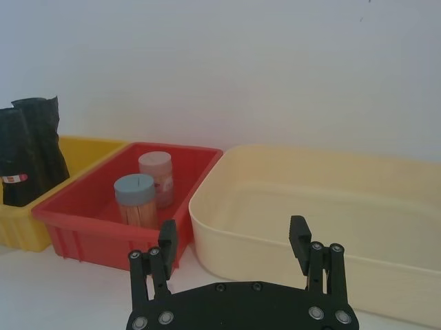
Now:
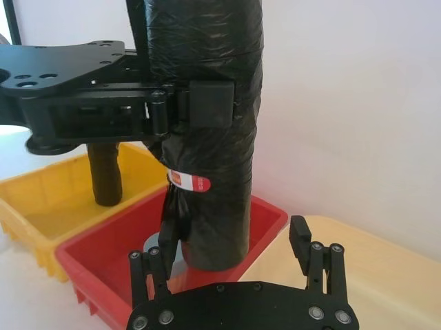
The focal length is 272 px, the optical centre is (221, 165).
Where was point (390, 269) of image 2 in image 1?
[304, 167]
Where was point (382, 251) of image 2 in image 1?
[296, 157]
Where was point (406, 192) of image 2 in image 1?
[300, 109]
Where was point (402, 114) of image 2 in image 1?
[282, 52]
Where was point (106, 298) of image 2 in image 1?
[96, 225]
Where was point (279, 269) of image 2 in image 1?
[228, 192]
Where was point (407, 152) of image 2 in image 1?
[293, 79]
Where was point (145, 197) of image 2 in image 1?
[99, 164]
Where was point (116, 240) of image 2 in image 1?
[83, 204]
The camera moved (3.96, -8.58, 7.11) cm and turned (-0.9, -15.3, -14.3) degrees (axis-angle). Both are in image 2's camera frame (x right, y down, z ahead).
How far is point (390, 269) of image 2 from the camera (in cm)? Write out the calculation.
In image 1: (304, 167)
Lens distortion: small
Without the rotation = (304, 167) rotated by (0.9, 15.3, 14.3) degrees = (389, 196)
Disparity in y = 196 − 269 = -73 px
Pixels from centre = 196 − 165 = 31 px
Depth = (focal length × move down − pixels from centre × move ahead) ÷ disparity = (272 × (-8.58) − 31 × 7.11) ÷ (-73) = (-2333.76 − 220.41) ÷ (-73) = -2554.17 ÷ (-73) = 35.0 cm
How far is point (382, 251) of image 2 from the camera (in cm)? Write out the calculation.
In image 1: (296, 157)
Lens distortion: small
Without the rotation = (296, 157) rotated by (0.9, 15.3, 14.3) degrees = (382, 182)
Disparity in y = 182 − 251 = -69 px
Pixels from centre = 182 − 165 = 17 px
Depth = (focal length × move down − pixels from centre × move ahead) ÷ disparity = (272 × (-8.58) − 17 × 7.11) ÷ (-69) = (-2333.76 − 120.87) ÷ (-69) = -2454.63 ÷ (-69) = 35.6 cm
